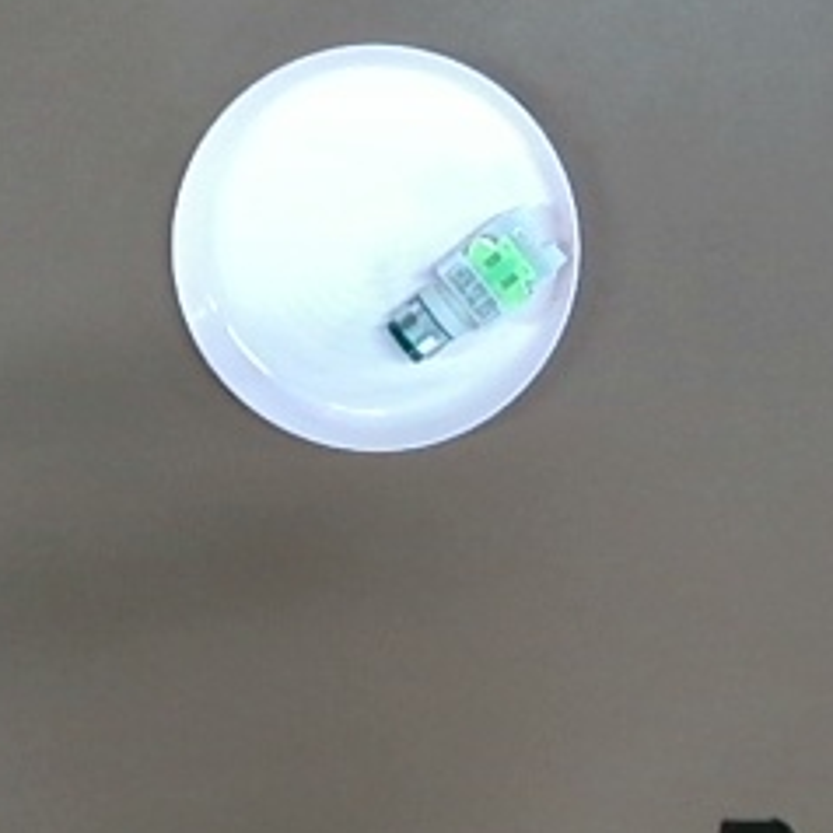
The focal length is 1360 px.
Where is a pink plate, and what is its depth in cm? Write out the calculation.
Position in the image: (316, 229)
Opposite edges: (173, 250), (579, 250)
Span in pixels = 579 - 173 = 406 px
Real span ≈ 18.3 cm
Depth = focal length · real span / span in pixels = 1360 · 18.3 / 406 = 61.3 cm
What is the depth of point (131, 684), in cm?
66.6
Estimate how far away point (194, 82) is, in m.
0.616
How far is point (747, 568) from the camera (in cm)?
64.8
